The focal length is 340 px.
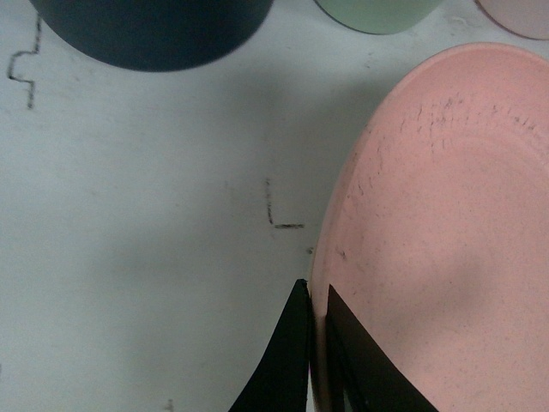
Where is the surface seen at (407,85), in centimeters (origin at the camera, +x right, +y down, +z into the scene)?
(4.7, -4.5, 12.1)

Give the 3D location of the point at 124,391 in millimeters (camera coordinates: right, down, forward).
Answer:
(-69, 84, 157)

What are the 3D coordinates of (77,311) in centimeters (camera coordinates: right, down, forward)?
(-9.5, 4.9, 16.5)

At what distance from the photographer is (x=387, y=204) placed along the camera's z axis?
137 millimetres

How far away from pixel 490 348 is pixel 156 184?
180mm

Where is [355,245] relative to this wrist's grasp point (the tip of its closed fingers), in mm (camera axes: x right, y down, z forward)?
(21, -9, 25)

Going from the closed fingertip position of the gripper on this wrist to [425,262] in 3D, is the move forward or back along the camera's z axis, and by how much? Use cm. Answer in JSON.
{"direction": "forward", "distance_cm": 3.9}

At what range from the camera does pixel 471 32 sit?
252mm

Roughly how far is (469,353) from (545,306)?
56 mm

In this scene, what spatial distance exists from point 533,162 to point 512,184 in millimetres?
21

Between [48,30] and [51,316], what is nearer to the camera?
[51,316]

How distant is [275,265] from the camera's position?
0.598 feet

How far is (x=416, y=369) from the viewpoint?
0.434 feet

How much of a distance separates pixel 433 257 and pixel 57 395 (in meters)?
0.178

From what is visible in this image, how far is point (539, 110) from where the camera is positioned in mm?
170

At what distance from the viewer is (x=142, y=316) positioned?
16.7cm

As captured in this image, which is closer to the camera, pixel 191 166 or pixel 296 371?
pixel 296 371

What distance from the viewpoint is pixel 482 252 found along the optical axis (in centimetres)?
15.5

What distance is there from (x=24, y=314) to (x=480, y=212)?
22.2 cm

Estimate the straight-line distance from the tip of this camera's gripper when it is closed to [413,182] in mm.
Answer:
74

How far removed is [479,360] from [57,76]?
10.43 inches

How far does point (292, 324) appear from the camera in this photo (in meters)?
0.079

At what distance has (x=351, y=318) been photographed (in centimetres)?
8.2

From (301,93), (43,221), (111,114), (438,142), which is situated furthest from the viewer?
(301,93)

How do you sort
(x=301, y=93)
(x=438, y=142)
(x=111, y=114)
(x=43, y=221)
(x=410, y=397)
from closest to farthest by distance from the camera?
(x=410, y=397) → (x=438, y=142) → (x=43, y=221) → (x=111, y=114) → (x=301, y=93)

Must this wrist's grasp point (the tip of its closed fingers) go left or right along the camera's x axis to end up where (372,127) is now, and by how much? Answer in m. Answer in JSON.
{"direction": "right", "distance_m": 0.020}

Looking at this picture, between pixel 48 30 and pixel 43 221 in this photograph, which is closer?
pixel 43 221
